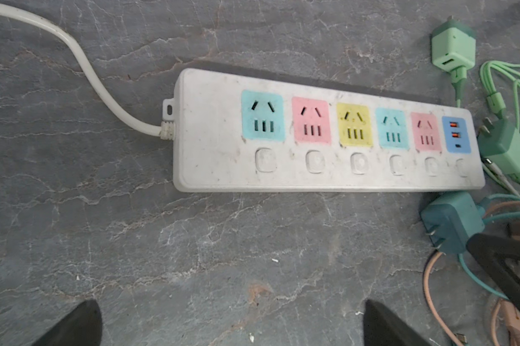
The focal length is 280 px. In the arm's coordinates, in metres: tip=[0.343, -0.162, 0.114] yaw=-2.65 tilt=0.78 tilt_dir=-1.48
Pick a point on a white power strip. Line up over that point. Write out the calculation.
White power strip: pixel (264, 136)
Spot straight below the gripper: (175, 265)
Error right in the image ≈ 0.054 m
Error up in the image ≈ 0.084 m
Image right, in the arm's axes = (cos(yaw), sin(yaw)) = (cos(-2.65), sin(-2.65)) = (-0.882, -0.472)
Image up, in the arm's axes = (-sin(yaw), cos(yaw)) = (0.472, -0.882)
Move = error right × image right + error up × image up = 0.054 × (-0.882, -0.472) + 0.084 × (0.472, -0.882) = (-0.008, -0.100) m
Goal = tip + move = (0.343, -0.162) + (-0.008, -0.100) = (0.335, -0.262) m
Distance to move = √((-0.008)² + (-0.100)²) = 0.100 m
Lined up to begin with (within 0.02 m)? 0.100 ≥ 0.02, so no
